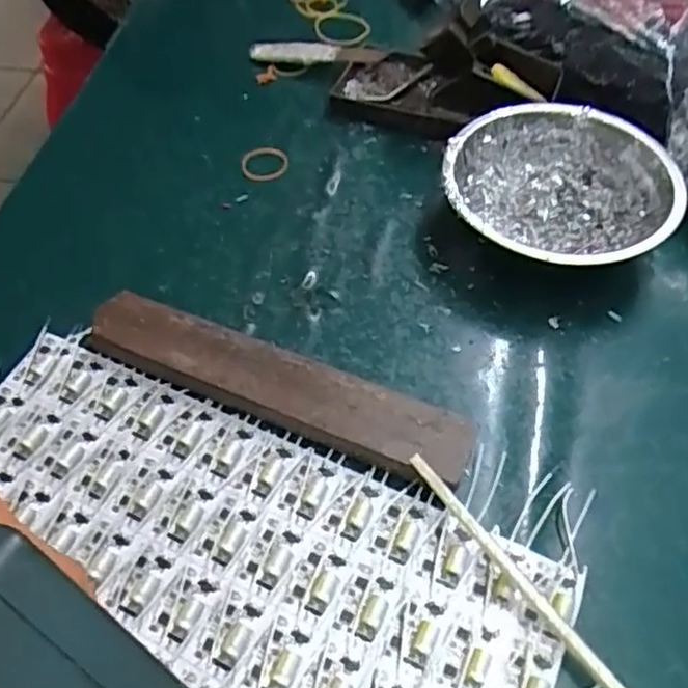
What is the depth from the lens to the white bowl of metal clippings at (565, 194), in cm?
40.1
